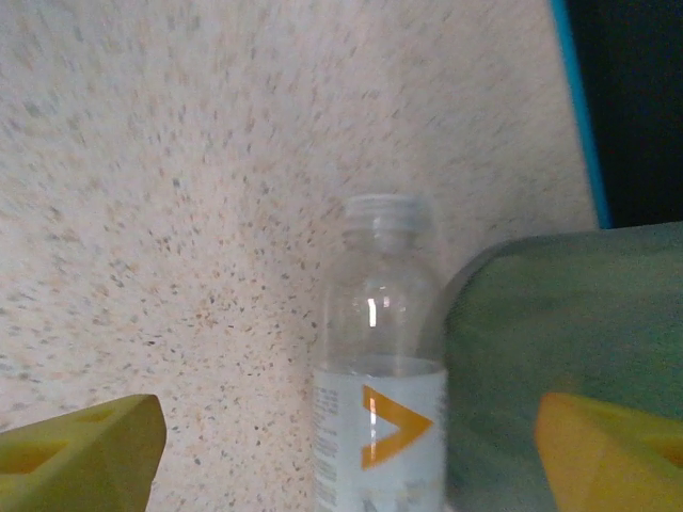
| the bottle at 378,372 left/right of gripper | right |
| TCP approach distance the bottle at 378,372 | 7.6 cm |
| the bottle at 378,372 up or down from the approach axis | down |
